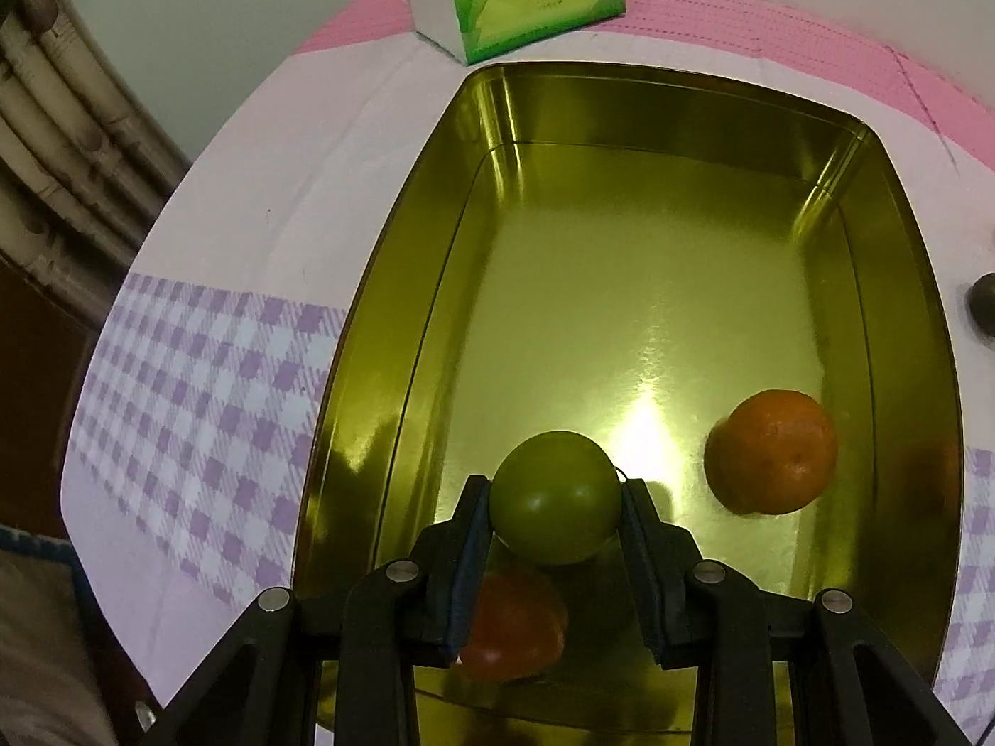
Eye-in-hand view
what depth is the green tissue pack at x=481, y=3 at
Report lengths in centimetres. 19 centimetres.
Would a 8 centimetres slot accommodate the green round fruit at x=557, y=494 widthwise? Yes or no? Yes.
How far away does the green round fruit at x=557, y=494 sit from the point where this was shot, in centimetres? 10 centimetres.
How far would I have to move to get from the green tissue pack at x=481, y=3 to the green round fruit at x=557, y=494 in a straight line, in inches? 10 inches.
